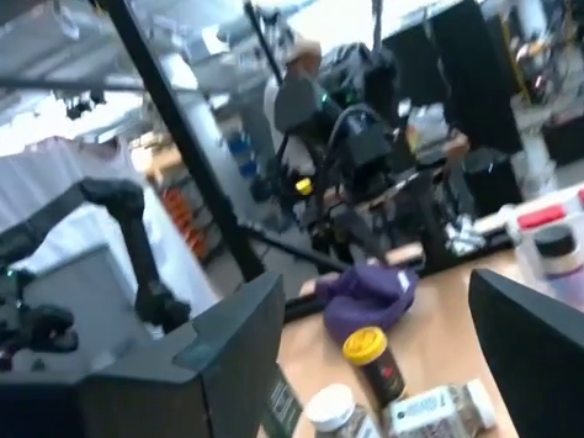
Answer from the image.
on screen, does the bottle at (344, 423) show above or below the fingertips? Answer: Below.
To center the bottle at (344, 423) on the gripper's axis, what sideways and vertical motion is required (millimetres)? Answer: Left: 7 mm, down: 254 mm.
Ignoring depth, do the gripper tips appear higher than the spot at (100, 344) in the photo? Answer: Yes.
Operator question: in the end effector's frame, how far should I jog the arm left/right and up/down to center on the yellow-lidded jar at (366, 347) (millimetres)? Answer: Right: 18 mm, down: 234 mm.
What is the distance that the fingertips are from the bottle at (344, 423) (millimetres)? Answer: 311 mm.
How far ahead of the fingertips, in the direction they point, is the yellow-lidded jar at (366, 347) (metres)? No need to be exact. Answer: 0.26 m.
